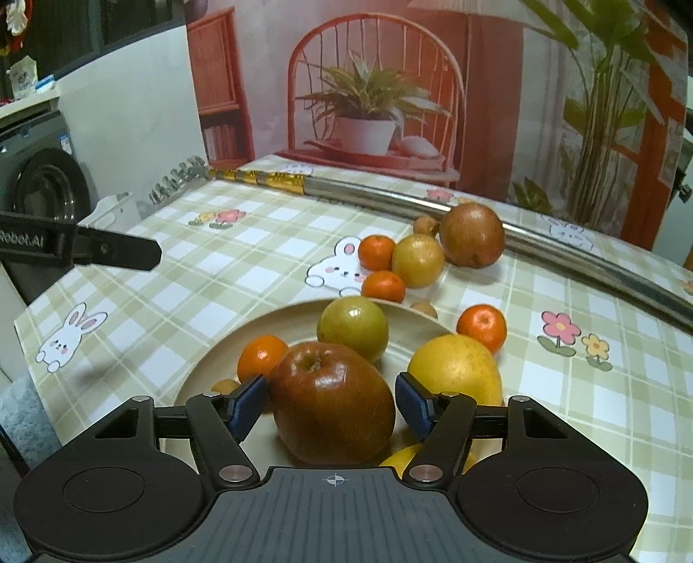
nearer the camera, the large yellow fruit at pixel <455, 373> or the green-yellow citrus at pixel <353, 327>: the large yellow fruit
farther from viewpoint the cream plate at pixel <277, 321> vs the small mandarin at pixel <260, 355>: the cream plate
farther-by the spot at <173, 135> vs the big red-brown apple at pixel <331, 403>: 37.5 inches
